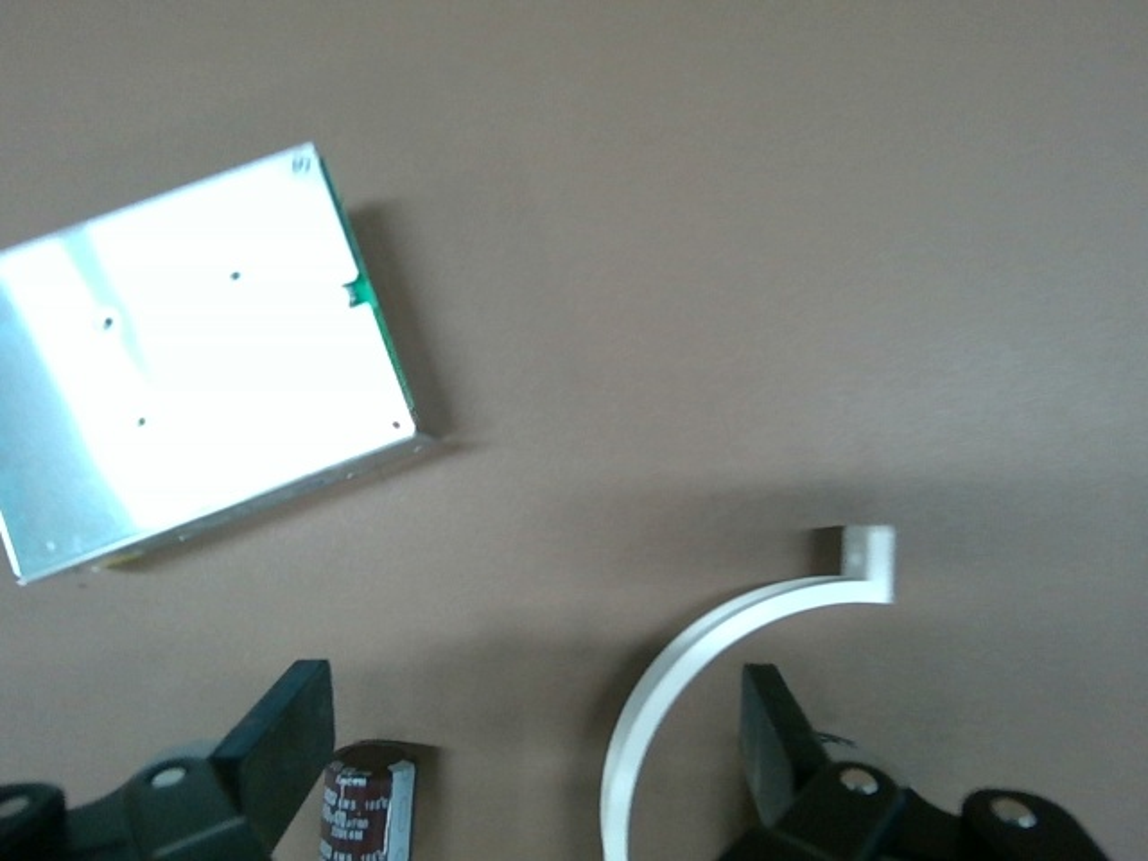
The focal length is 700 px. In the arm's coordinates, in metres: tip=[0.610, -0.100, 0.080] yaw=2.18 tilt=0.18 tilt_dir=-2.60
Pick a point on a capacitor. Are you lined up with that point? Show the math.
Capacitor: pixel (365, 811)
Spot straight below the gripper: (549, 635)
Offset right in the image ≈ -0.058 m
Offset up in the image ≈ -0.048 m
Image right, in the arm's axes = (cos(yaw), sin(yaw)) = (cos(2.18), sin(2.18)) = (-0.572, 0.820)
Image up, in the arm's axes = (-sin(yaw), cos(yaw)) = (-0.820, -0.572)
Move = offset right · image right + offset up · image up = -0.058 · (-0.572, 0.820) + (-0.048) · (-0.820, -0.572) = (0.073, -0.020) m
Target = tip + move = (0.610, -0.100) + (0.073, -0.020) = (0.683, -0.120) m
Length of the move = √(0.073² + (-0.020)²) = 0.076 m
Lined up (within 0.02 m)? 0.076 ≥ 0.02, so no
